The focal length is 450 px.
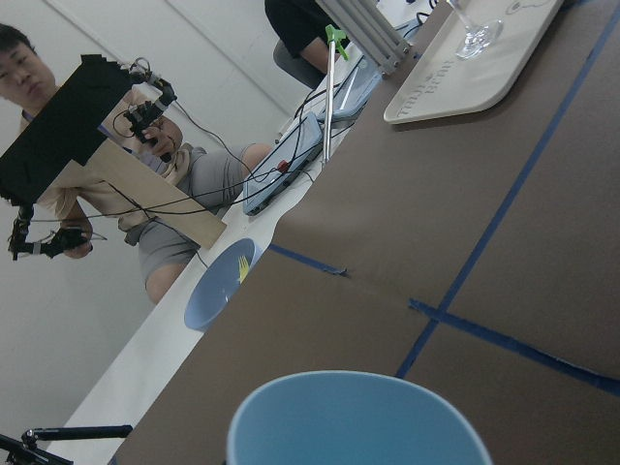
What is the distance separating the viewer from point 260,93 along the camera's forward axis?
8.615 feet

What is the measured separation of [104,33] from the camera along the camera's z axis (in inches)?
88.27

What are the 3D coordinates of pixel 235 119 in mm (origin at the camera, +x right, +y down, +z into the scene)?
(-427, -661, 2576)

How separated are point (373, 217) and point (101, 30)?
225.3 cm

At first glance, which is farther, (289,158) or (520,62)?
(289,158)

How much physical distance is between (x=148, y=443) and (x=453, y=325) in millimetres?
481

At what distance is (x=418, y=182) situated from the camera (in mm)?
531

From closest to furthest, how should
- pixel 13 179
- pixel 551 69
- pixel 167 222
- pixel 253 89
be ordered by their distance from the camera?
1. pixel 551 69
2. pixel 13 179
3. pixel 167 222
4. pixel 253 89

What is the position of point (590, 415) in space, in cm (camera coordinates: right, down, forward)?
(16.1, 10.4, 25.8)

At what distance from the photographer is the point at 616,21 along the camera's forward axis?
1.448 ft

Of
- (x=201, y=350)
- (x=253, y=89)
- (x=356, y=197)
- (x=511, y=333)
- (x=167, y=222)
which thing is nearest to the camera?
(x=511, y=333)

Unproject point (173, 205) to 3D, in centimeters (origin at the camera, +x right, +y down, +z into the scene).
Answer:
(-37.4, -8.0, 123.3)

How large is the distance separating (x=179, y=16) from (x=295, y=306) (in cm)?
231.8

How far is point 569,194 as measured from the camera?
0.362m

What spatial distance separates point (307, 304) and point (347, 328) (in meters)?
0.093

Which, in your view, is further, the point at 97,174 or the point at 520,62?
the point at 97,174

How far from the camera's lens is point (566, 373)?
0.281m

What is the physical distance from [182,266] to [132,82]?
21.83 inches

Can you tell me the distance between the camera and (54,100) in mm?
1079

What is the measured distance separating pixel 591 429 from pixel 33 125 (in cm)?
120.9

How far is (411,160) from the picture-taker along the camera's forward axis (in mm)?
572

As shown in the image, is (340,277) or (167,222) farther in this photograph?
(167,222)

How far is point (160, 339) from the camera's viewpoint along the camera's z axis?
1.143 meters
